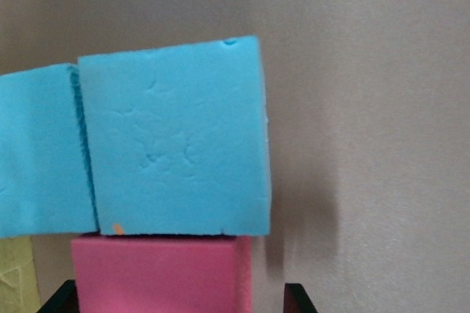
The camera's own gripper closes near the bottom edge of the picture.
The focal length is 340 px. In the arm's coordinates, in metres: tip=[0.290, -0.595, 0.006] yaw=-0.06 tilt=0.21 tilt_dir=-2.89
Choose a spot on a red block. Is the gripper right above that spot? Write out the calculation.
Red block: at (160, 304)
Going straight down, the gripper lands at: (184, 300)
Gap right in the picture ≈ 0.005 m, after correcting for the viewing angle (in raw pixels, the point is left of the landing spot)
Gap up in the picture ≈ 0.025 m
Picture right, in the arm's axes = (cos(yaw), sin(yaw)) = (cos(-0.06), sin(-0.06)) = (0.998, -0.060)
Picture up, in the arm's axes = (-sin(yaw), cos(yaw)) = (0.060, 0.998)
Move = gap right * picture right + gap up * picture up = 0.005 * (0.998, -0.060) + 0.025 * (0.060, 0.998) = (0.006, 0.025) m
Goal = tip + move = (0.290, -0.595) + (0.006, 0.025) = (0.296, -0.570) m
Length of the move = sqrt(0.006^2 + 0.025^2) = 0.026 m
Lined up (within 0.02 m)? 0.026 >= 0.02, so no
